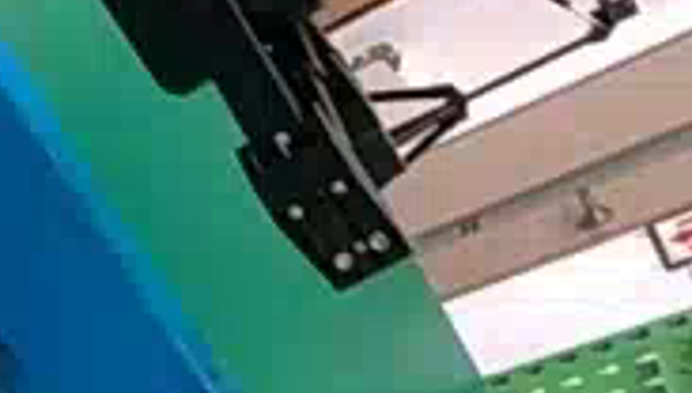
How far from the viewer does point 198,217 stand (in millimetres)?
652

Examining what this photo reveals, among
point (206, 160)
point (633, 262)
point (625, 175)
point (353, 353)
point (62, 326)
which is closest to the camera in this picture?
point (62, 326)

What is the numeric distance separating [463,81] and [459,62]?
0.212 ft

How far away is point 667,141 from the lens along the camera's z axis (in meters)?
1.832

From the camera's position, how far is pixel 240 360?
0.606 m

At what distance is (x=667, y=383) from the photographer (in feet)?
3.236

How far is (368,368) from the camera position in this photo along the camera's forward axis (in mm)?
825

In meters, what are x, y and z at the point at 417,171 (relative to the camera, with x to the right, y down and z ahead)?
(0.206, -0.070, 2.432)

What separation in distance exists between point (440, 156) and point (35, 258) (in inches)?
84.46

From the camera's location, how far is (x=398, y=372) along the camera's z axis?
0.901 m

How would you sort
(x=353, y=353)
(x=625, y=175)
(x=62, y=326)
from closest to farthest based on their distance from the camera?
(x=62, y=326), (x=353, y=353), (x=625, y=175)

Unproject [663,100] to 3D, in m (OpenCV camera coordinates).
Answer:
(0.755, -0.229, 2.014)

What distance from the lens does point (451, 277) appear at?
175.3 cm

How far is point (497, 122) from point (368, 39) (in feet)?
2.073

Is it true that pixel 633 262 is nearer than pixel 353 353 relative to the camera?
No

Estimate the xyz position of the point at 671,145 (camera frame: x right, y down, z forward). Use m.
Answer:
(0.696, -0.108, 1.810)

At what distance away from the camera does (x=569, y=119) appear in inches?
86.86

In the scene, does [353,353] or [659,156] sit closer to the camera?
[353,353]

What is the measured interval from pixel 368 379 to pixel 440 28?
2143 millimetres

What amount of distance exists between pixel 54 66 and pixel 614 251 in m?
1.216

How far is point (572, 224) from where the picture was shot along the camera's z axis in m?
1.701

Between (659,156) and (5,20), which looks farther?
(659,156)

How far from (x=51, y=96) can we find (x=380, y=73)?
228.9 cm
